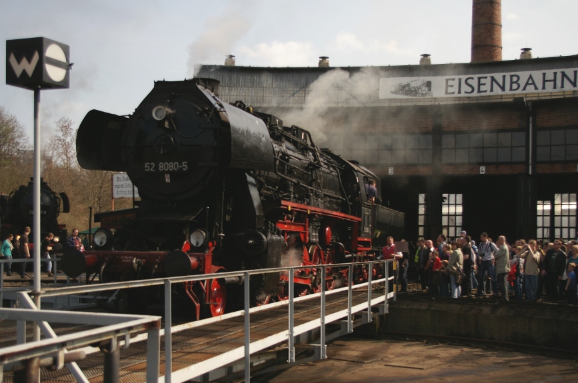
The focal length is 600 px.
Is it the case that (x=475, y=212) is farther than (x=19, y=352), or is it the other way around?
(x=475, y=212)

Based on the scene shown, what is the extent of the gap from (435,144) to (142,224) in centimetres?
1925

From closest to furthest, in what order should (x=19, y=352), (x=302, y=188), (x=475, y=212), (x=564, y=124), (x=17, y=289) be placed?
(x=19, y=352), (x=17, y=289), (x=302, y=188), (x=564, y=124), (x=475, y=212)

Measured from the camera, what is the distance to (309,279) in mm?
11325

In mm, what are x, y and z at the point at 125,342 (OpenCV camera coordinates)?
(-895, 822, 3246)

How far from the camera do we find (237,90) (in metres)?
30.1

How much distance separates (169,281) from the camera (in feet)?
16.5

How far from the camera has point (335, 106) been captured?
28.7 metres

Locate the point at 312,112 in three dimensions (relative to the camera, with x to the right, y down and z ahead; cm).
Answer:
(111, -380, 2885)

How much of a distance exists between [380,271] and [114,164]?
10.6 metres

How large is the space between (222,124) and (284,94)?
2075 cm

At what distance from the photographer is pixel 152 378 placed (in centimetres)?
378

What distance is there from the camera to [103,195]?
3930cm

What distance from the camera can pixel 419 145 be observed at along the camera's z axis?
26752 millimetres

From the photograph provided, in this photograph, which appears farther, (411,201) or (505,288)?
(411,201)

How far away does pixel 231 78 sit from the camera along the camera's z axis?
3023cm

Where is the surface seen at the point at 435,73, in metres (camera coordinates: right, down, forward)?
(6.84, -5.50, 28.26)

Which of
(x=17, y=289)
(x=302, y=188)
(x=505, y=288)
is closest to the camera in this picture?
(x=17, y=289)

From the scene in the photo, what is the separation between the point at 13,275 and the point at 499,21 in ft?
90.1

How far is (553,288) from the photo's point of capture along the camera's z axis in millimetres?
14399

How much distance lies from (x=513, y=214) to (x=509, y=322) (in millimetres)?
17980

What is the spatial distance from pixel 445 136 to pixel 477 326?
46.8 ft
